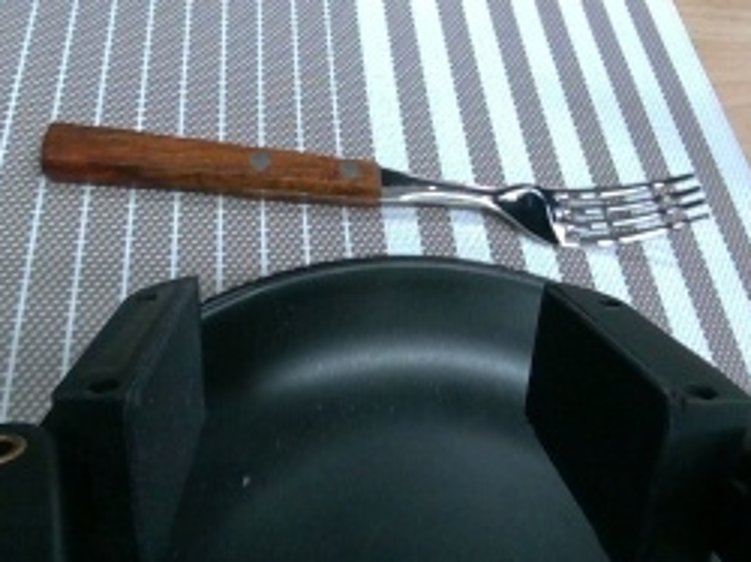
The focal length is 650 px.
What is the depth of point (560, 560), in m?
0.154
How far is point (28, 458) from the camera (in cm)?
6.5
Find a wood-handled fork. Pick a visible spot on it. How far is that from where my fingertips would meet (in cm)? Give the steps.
Where the fingertips would meet: at (364, 353), depth: about 11.4 cm
Wood-handled fork: at (94, 154), depth: about 18.3 cm
Forward = object depth - fingertip depth = 18.3 - 11.4 = 6.9 cm
Right of the fingertips: about -7.0 cm
Down from the fingertips: about -5.1 cm
Straight-line distance = sqrt(forward^2 + right^2 + down^2) = sqrt(6.9^2 + (-7.0)^2 + (-5.1)^2) = 11.1 cm
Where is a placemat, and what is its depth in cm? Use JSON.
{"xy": [458, 70], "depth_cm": 24.2}
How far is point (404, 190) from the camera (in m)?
0.205
